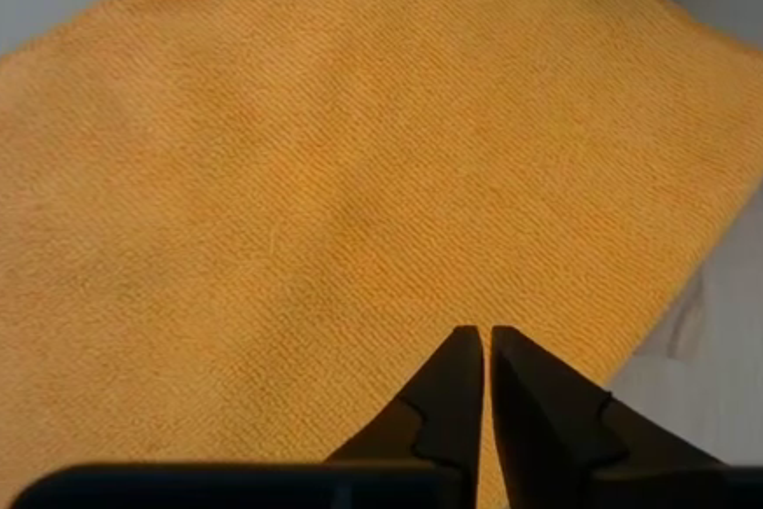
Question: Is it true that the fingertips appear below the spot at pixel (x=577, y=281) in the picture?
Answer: Yes

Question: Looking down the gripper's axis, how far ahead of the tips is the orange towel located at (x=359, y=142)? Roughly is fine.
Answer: Around 8 cm

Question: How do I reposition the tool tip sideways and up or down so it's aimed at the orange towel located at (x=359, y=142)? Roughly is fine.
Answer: Left: 4 cm and up: 3 cm

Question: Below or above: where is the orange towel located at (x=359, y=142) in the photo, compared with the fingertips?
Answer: Above

